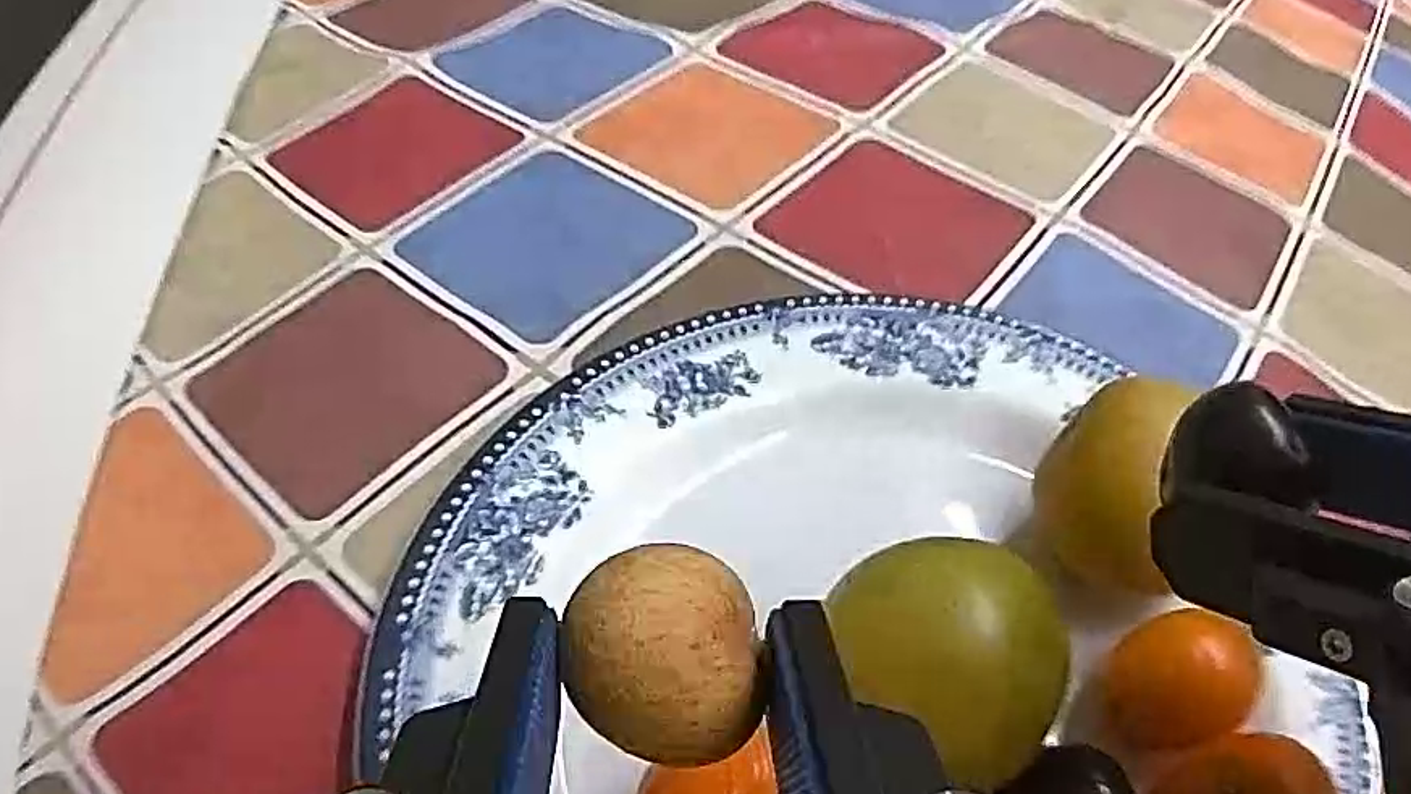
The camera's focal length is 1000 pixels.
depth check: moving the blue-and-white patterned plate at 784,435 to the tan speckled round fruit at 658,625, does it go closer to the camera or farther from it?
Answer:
Closer.
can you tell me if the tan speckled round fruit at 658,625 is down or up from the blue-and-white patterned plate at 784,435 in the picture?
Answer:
Down.
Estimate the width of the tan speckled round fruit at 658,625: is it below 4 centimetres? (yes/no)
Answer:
Yes.
